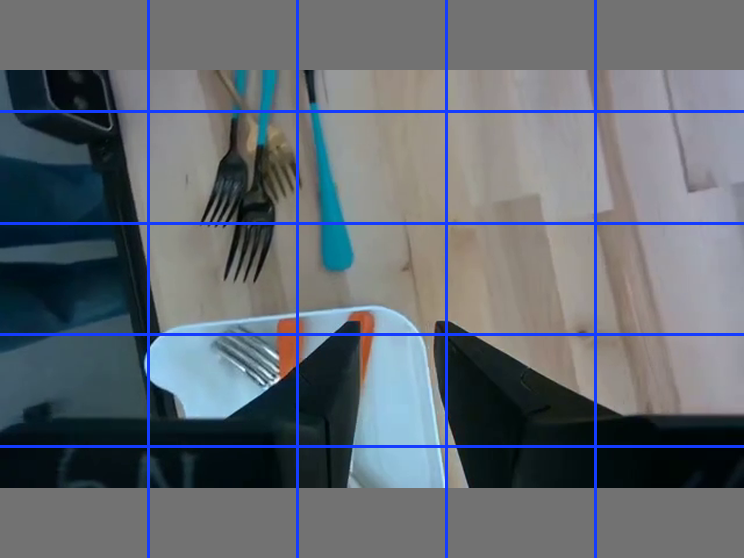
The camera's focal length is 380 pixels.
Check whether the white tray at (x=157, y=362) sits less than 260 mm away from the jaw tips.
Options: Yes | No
Yes

